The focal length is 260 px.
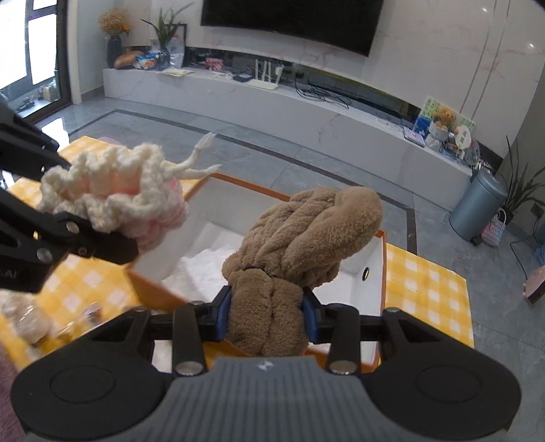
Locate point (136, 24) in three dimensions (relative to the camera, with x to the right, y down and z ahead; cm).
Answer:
(-118.7, -176.2, 159.5)

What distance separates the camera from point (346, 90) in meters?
1.53

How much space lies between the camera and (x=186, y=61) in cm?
176.0

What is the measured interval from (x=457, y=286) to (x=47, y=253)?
2.085 ft

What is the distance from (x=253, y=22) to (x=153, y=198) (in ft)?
5.76

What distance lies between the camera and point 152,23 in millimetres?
1521

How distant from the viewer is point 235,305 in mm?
126

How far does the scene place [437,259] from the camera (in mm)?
1086

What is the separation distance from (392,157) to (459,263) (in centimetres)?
72.1

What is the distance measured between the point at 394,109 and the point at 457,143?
0.47m

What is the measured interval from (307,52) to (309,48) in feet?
0.12

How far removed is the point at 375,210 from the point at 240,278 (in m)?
0.08

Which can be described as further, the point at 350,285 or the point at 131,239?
the point at 350,285

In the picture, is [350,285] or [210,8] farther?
[210,8]

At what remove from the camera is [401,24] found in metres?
1.06

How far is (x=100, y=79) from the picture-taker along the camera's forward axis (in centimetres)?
188.3

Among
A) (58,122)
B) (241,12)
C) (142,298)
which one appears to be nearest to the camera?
(142,298)

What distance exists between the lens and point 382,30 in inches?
44.89

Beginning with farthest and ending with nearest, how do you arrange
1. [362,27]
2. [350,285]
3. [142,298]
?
[362,27]
[350,285]
[142,298]

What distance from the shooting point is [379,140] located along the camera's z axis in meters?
1.39

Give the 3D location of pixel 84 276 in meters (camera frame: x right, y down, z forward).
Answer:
(-0.305, 0.088, 0.338)

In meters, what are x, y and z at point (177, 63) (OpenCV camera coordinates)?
(-0.747, -1.260, 1.717)
